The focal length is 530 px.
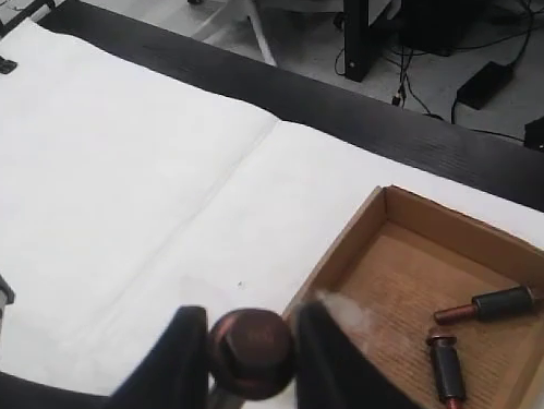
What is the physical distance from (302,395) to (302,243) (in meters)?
0.35

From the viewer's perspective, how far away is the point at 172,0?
2.03 m

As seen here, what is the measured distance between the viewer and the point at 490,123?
1.46 meters

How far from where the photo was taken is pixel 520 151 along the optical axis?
0.49 m

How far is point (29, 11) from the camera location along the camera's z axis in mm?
2062

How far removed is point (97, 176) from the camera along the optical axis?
537 mm

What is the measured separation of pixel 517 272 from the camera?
1.334 feet

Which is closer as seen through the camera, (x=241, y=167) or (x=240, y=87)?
(x=241, y=167)

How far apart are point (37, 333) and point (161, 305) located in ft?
0.34

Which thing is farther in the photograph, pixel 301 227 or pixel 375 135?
pixel 375 135

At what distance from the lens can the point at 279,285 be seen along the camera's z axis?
17.24 inches

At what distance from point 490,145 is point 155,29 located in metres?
0.43

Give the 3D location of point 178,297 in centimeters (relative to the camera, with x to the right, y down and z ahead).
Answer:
(-7.8, 7.7, 44.3)

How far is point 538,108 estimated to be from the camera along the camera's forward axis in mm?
1469

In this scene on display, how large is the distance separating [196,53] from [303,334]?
1.910 feet

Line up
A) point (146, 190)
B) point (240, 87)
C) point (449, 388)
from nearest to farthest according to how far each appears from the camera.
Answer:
1. point (449, 388)
2. point (146, 190)
3. point (240, 87)

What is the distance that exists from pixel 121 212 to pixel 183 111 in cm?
13.9

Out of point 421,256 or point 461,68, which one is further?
point 461,68

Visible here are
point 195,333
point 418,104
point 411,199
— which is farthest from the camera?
point 418,104

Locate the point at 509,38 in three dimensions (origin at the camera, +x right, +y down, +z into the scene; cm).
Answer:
(71.2, -49.8, 164.7)

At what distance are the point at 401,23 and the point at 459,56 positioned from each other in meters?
0.20

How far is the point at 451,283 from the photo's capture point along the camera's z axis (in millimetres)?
419

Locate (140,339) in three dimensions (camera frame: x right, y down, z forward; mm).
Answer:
(-105, 108, 424)
